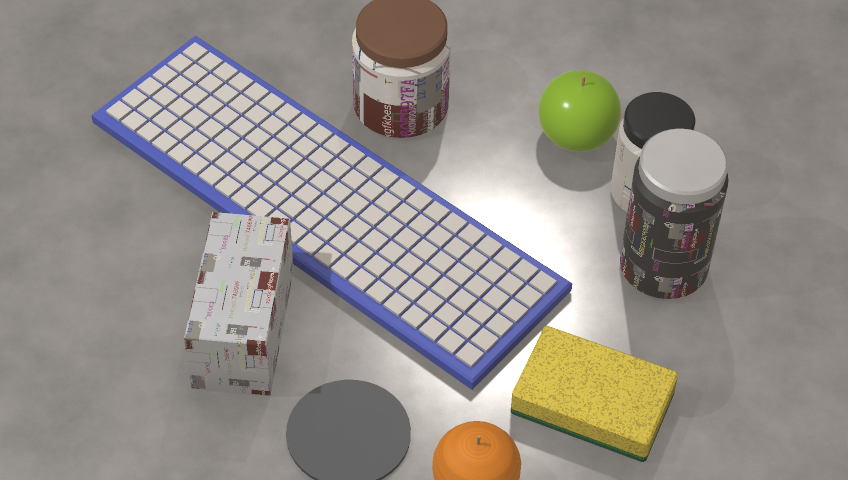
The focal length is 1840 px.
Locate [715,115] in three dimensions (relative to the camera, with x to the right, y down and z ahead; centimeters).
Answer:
(26.1, -11.2, 165.1)

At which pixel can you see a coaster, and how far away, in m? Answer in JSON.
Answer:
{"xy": [348, 432], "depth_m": 1.434}

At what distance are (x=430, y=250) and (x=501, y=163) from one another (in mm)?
128

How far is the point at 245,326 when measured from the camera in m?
1.413

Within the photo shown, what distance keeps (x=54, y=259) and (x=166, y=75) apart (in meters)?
0.211

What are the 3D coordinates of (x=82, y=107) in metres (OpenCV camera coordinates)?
(-0.305, -0.118, 1.646)

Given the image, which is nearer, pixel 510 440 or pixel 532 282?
pixel 510 440

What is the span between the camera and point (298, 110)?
162.4 cm

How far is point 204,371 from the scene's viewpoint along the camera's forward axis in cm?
144.0

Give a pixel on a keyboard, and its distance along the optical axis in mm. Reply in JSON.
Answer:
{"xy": [337, 209], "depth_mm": 1555}

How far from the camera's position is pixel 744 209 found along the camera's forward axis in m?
1.584

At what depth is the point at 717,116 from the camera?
1.650 meters

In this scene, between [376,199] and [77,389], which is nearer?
[77,389]

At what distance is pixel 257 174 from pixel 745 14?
1.622 ft

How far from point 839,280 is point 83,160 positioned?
2.151ft

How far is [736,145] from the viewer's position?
5.346 ft

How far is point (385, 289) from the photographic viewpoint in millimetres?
1504

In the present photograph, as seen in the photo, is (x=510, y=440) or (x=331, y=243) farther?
(x=331, y=243)

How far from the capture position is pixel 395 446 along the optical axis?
142.6 centimetres
